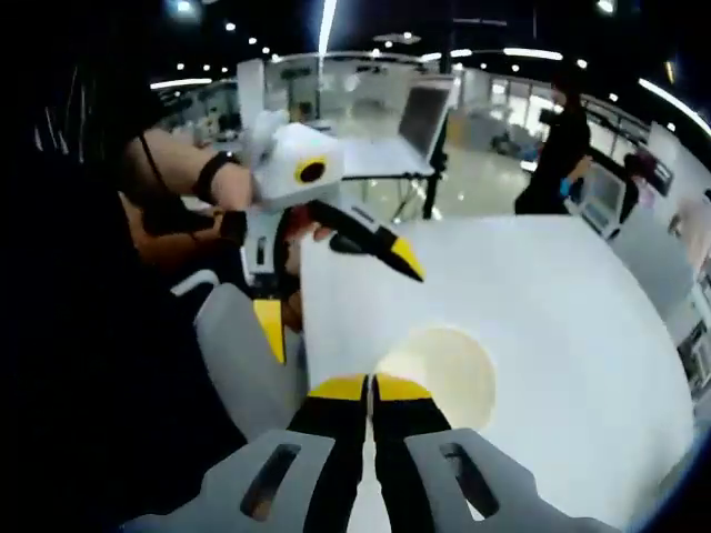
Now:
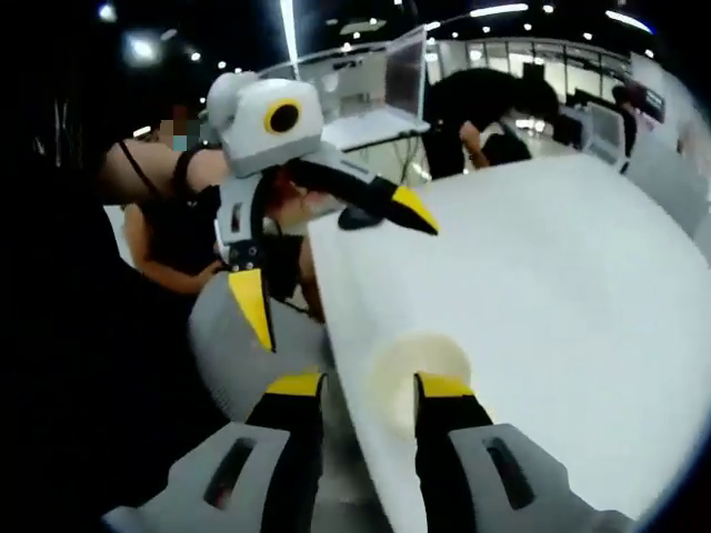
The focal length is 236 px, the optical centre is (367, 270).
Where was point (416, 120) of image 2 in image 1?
[423, 162]
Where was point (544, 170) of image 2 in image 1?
[533, 228]
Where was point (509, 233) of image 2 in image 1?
[481, 286]
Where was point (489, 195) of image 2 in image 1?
[472, 245]
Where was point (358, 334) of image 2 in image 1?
[331, 351]
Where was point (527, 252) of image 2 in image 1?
[492, 307]
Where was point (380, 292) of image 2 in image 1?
[356, 318]
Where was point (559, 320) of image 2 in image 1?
[505, 372]
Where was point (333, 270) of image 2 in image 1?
[319, 288]
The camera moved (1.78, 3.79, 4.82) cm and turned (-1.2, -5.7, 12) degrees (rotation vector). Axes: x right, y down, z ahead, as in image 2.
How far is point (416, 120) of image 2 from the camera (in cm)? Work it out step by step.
Same point in image 1: (423, 162)
Lens distortion: too large to triangulate
Depth ≈ 43.2 cm
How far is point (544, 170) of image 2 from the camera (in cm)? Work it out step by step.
Same point in image 1: (533, 228)
Lens distortion: too large to triangulate
Depth ≈ 52.6 cm
